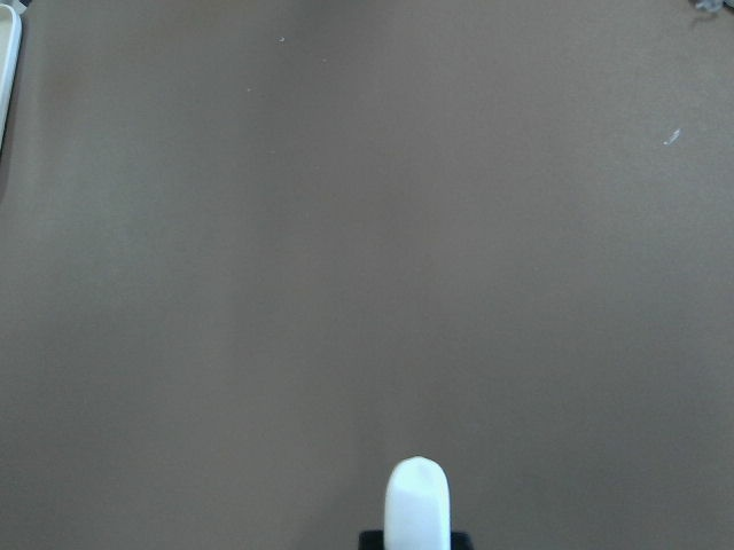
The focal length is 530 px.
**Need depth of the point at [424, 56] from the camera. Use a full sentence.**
From where the picture was taken, the point at [424, 56] is about 13.3 inches away.

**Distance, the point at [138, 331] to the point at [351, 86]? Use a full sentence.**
The distance of the point at [138, 331] from the point at [351, 86] is about 8.4 inches.

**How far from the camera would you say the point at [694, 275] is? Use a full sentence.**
From where the picture was taken, the point at [694, 275] is about 9.9 inches away.

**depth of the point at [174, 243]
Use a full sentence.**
The range from the camera to the point at [174, 243] is 14.1 inches.

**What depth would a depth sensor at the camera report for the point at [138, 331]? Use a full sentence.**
The depth of the point at [138, 331] is 13.6 inches.

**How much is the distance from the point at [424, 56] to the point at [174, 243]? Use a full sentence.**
Going straight from the point at [424, 56] to the point at [174, 243] covers 8.1 inches.

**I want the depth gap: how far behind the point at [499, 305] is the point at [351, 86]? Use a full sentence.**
The extra depth of the point at [351, 86] over the point at [499, 305] is 2.9 inches.

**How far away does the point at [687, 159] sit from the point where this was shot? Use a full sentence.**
The estimated depth of the point at [687, 159] from the camera is 10.5 inches.

